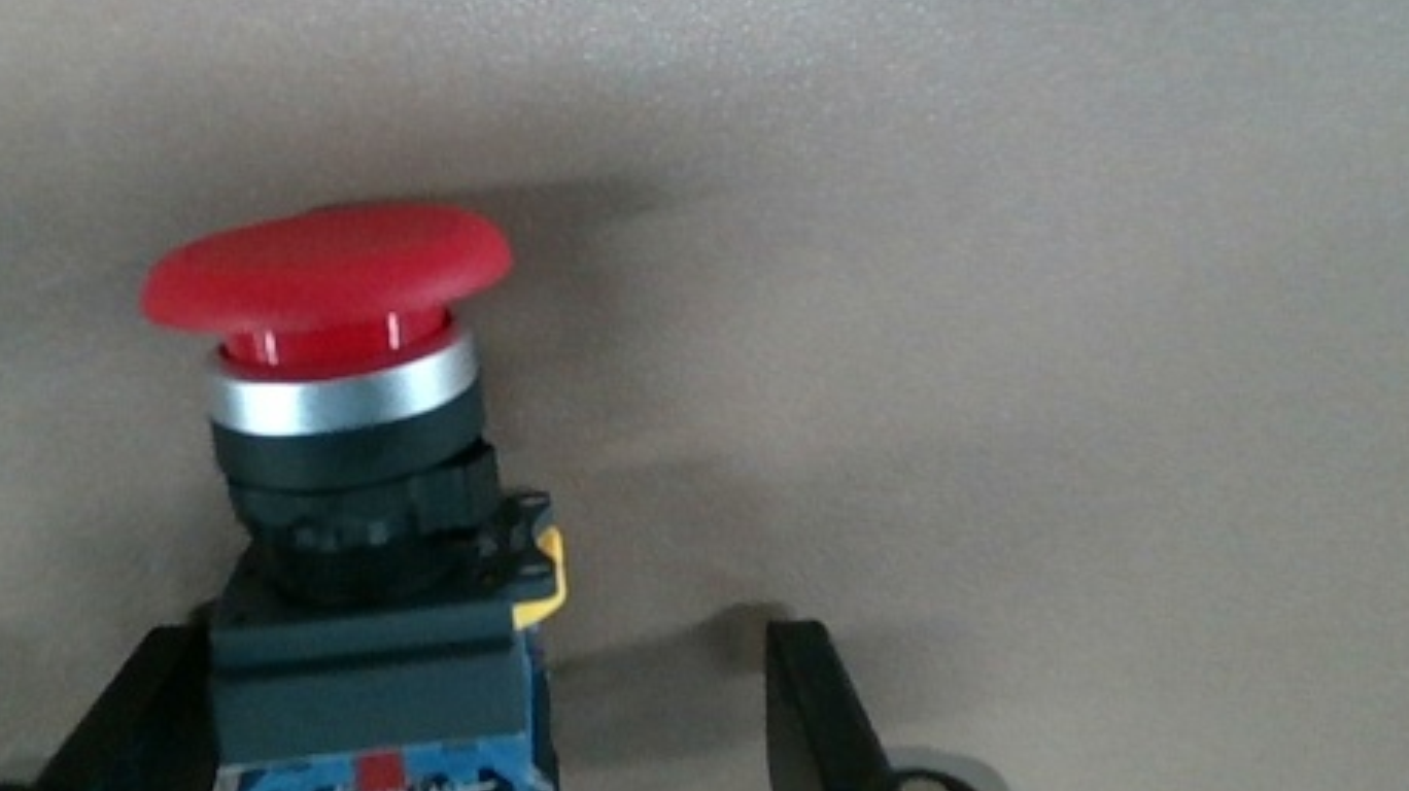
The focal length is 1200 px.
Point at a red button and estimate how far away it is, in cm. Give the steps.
Position in the image: (344, 288)
Edge pixels: (143, 309), (503, 276)
Span in pixels = √((503 − 143)² + (309 − 276)²) = 362 px
Actual span ≈ 4.0 cm
Depth = focal length × actual span / span in pixels = 1200 × 4.0 / 362 = 13.3 cm
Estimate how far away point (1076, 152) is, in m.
0.153
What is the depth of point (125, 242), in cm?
14.9
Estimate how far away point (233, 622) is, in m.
0.130
